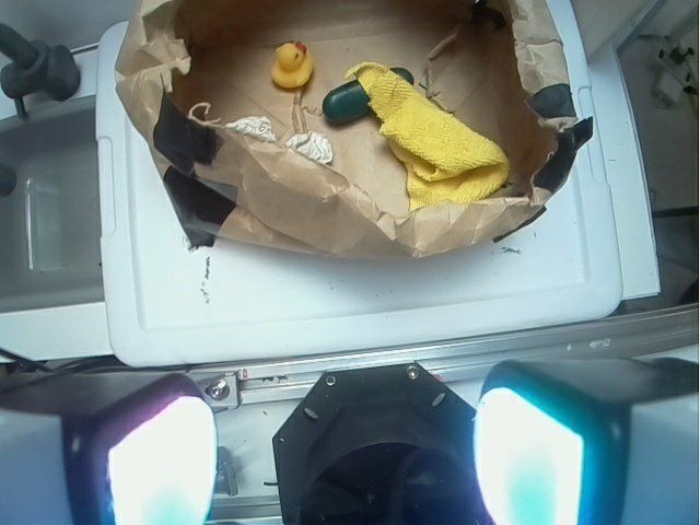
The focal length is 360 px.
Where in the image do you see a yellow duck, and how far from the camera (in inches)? 292,66, 10 inches
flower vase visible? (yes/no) no
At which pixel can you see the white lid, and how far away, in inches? 361,295, 11 inches
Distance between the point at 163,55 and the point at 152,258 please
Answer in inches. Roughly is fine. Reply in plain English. The point at 152,258 lies at a distance from the point at 163,55 of about 6 inches.
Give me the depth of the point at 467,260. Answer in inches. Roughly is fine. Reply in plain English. The point at 467,260 appears at a camera distance of 11 inches.
